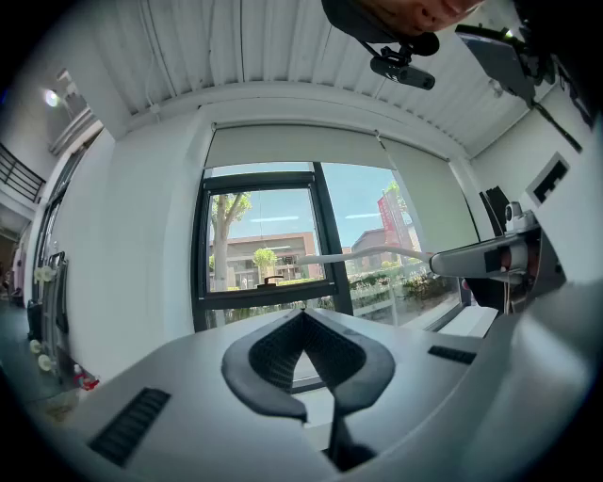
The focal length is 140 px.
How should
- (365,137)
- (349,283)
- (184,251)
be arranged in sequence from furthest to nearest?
(365,137), (349,283), (184,251)

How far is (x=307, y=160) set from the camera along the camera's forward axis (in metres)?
1.047

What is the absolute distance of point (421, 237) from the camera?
1086mm

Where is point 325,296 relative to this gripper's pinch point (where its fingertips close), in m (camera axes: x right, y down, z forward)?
(0.152, 0.297, 0.763)

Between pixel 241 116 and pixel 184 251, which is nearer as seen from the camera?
pixel 184 251

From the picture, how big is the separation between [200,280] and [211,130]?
130.8 cm

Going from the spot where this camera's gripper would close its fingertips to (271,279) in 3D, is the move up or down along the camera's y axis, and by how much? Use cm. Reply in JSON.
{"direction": "down", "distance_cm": 19.4}

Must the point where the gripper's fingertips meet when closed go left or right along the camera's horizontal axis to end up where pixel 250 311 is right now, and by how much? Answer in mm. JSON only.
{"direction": "left", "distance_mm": 326}

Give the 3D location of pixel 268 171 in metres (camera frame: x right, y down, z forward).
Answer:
(-0.254, -0.548, 1.039)

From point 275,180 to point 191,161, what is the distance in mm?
618

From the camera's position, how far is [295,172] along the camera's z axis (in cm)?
105.8

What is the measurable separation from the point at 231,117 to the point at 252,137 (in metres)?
0.349

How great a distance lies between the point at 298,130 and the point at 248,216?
962 millimetres

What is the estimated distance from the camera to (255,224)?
100.2 cm

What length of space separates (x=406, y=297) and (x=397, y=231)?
22.78 inches

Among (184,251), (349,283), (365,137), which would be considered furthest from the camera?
(365,137)

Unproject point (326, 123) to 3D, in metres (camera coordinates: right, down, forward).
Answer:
(0.266, -1.207, 1.204)

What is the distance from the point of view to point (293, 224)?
104.9 centimetres

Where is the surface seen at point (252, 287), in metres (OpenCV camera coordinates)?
(-0.313, 0.305, 0.893)

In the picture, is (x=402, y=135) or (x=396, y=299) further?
(x=402, y=135)

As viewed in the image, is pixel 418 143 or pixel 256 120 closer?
pixel 256 120

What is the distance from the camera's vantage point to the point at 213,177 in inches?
37.16

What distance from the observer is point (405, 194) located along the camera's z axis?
1.175 metres

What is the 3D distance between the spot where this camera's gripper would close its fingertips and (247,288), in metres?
0.892

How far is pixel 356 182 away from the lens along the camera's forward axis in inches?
44.91

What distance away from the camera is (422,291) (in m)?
1.058

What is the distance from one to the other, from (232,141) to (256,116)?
14.48 inches
